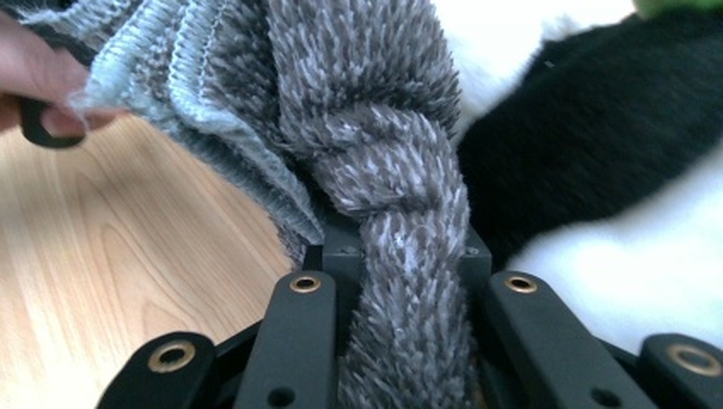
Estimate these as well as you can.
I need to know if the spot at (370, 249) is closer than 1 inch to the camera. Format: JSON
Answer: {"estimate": false}
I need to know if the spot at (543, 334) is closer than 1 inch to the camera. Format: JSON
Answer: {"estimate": false}
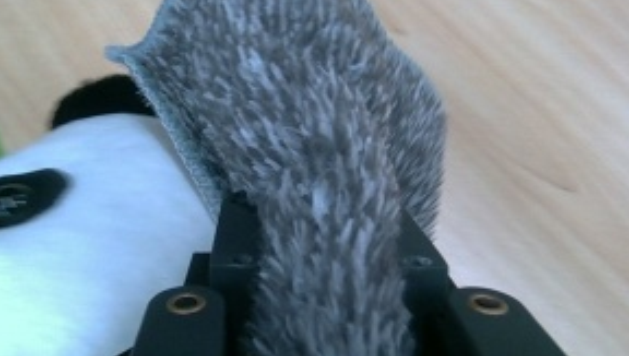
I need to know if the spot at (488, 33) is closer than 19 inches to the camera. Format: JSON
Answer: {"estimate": true}
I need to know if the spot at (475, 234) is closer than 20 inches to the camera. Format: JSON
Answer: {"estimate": true}
